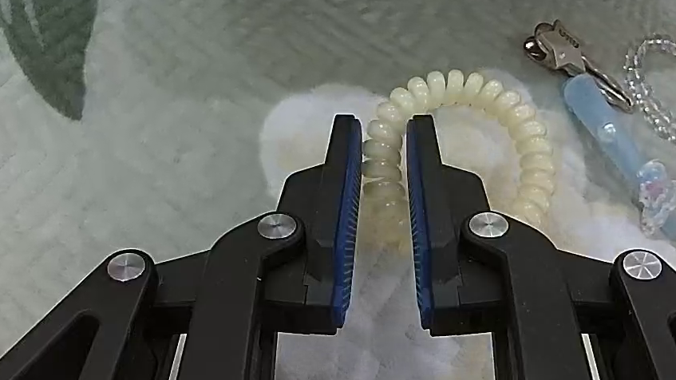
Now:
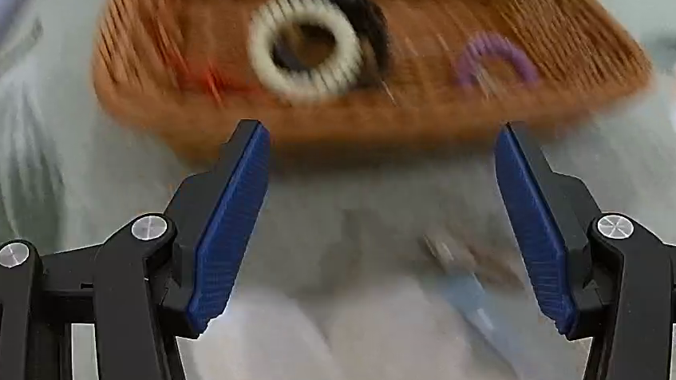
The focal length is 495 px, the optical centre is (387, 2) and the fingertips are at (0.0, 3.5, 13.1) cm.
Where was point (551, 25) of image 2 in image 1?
out of view
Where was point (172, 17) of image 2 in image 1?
out of view
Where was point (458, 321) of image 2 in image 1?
[572, 133]
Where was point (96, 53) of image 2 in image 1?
out of view
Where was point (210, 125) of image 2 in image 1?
out of view
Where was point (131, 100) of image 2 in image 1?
out of view
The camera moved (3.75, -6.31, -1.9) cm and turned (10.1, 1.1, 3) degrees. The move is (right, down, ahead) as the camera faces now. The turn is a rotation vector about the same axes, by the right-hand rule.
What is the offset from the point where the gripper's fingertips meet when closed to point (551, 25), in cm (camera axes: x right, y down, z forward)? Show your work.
Match in image 1: out of view, so can't triangulate
Estimated depth: about 32.9 cm
Right of the camera: about 11.4 cm
Down from the camera: about 1.7 cm
From the fingertips = (right, down, depth) - fingertips = (11.4, 1.7, 32.9) - (0.0, 3.5, 13.1) = (11.4, -1.8, 19.8) cm
Between the fingers? no
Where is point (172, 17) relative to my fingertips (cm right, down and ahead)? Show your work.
Match in image 1: out of view, so can't triangulate
Estimated depth: about 27.4 cm
Right of the camera: about -12.7 cm
Down from the camera: about 0.9 cm
From the fingertips = (right, down, depth) - fingertips = (-12.7, 0.9, 27.4) - (0.0, 3.5, 13.1) = (-12.7, -2.6, 14.3) cm
Between the fingers? no
